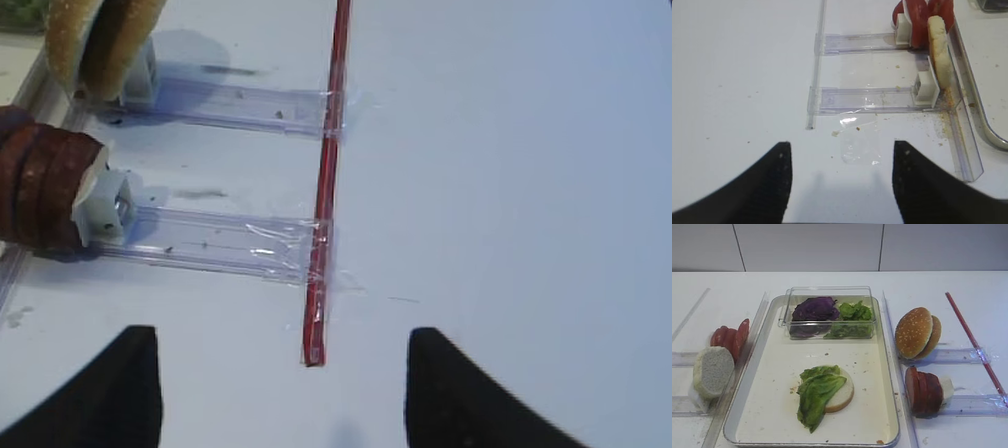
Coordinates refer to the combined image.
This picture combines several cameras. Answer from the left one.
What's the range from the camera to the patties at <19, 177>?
29.1 cm
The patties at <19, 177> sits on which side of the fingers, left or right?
left
